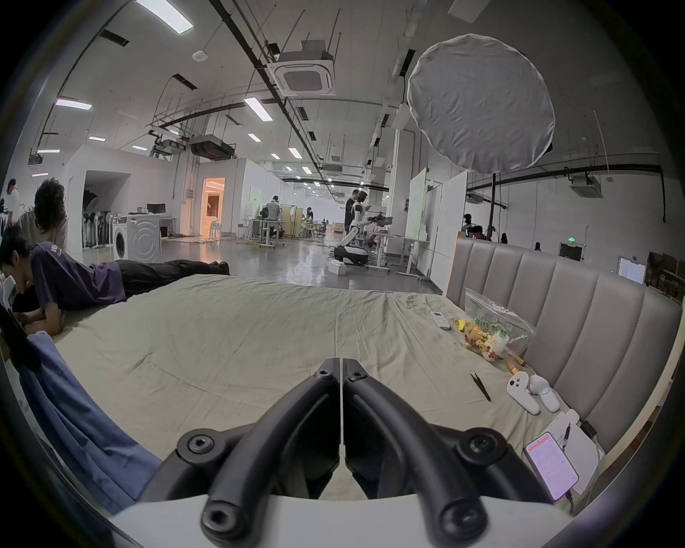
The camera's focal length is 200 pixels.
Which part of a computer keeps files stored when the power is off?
The storage drive, such as an SSD
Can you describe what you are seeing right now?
Past my black gripper fingers there is a bed with a clear bag, a phone and other small items on it, a person lying at the left, and a large open room with people working in the background.
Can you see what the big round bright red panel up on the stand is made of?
The big round panel on the stand is grey, not bright red, and it looks like fabric.
Can you tell how far the surface at column 183, row 184 is from the camera? I need it in m.
about 5.27 m
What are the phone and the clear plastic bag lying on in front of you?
A bed with a pale green sheet
Tell me how far into the scene the surface at column 316, row 275 sits, measured from the camera. I need it in m.
about 3.20 m
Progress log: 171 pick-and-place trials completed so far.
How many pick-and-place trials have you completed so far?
I have completed 171 pick-and-place trials so far.
What's the camera depth reading for the snack bag @ column 489, row 329? I need it in m.
about 0.47 m
What's the camera's distance to the surface at column 405, row 315? I need it in m.
about 0.80 m
